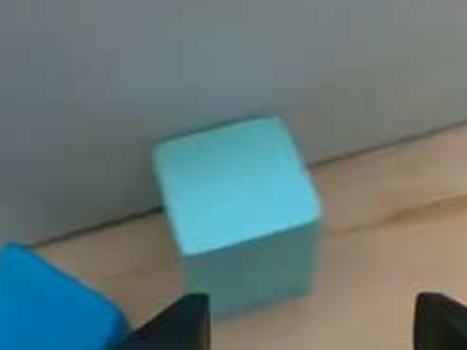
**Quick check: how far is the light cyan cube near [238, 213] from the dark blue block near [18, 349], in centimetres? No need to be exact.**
5 centimetres

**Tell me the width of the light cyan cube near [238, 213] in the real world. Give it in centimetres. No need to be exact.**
3 centimetres

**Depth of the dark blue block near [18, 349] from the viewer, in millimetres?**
125 millimetres

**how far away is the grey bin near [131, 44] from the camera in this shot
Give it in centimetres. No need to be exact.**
11 centimetres

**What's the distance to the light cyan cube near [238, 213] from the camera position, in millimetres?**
134 millimetres

